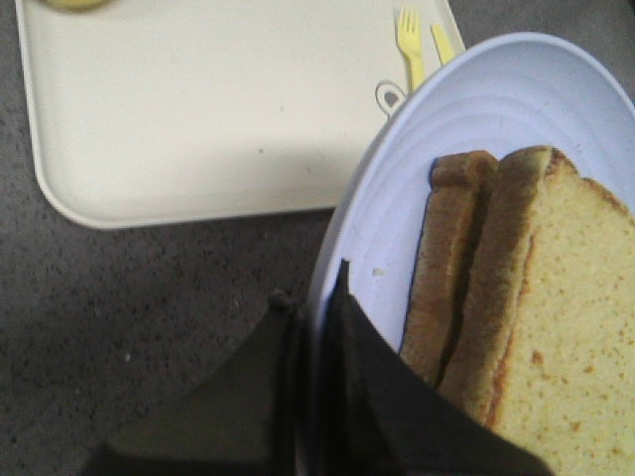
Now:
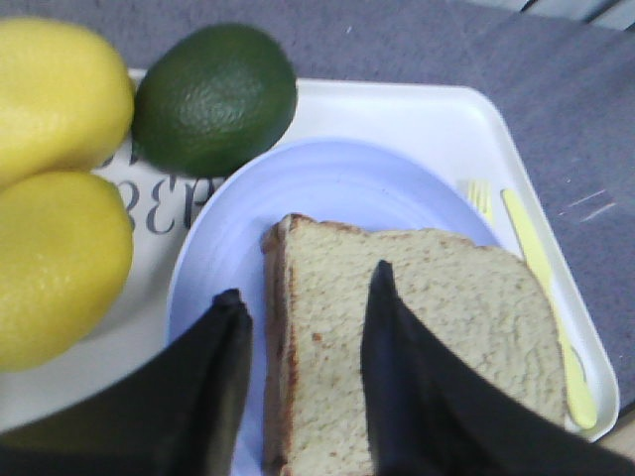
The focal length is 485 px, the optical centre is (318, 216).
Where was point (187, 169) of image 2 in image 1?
out of view
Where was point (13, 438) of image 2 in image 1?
on the gripper
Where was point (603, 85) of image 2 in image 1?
out of view
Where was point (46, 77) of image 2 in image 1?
out of view
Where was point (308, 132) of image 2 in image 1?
out of view
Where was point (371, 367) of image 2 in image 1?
on the gripper
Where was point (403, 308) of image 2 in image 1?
on the gripper
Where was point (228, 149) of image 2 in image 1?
out of view
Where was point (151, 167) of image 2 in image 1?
out of view
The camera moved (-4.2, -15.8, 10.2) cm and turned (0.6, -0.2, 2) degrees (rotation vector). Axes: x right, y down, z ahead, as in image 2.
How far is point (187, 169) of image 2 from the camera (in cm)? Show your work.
Match in image 1: out of view, so can't triangulate
Depth ≈ 23.7 cm
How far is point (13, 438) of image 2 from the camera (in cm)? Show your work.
Match in image 1: it moves with the camera, so can't triangulate
Depth ≈ 6.1 cm
